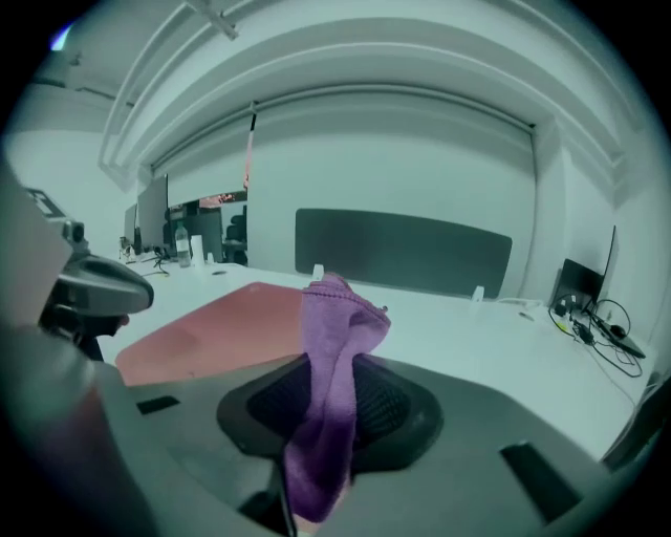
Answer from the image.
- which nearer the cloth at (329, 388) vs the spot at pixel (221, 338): cloth at (329, 388)
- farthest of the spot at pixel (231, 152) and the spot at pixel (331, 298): spot at pixel (231, 152)
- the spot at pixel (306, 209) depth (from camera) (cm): 51.7
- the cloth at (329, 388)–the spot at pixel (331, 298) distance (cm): 6.1
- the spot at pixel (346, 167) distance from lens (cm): 69.3
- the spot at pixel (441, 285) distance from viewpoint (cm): 48.4
